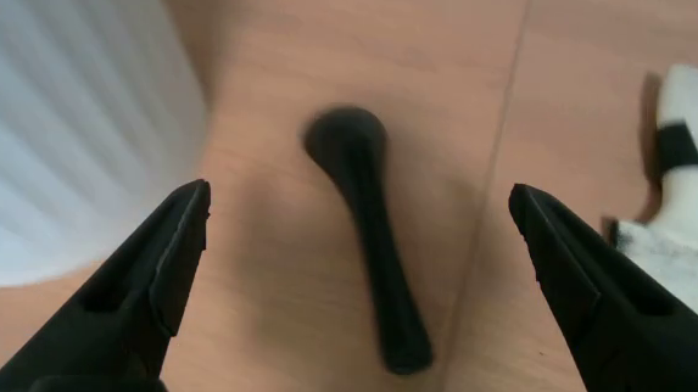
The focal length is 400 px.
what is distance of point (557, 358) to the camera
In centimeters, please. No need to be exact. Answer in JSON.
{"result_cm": 18}
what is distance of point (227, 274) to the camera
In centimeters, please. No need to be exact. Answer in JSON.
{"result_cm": 19}
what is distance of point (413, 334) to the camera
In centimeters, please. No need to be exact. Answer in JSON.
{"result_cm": 17}
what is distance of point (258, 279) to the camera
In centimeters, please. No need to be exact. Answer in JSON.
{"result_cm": 19}
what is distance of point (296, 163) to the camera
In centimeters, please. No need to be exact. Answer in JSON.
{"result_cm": 24}
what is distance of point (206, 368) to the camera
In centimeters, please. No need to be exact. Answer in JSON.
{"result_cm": 17}
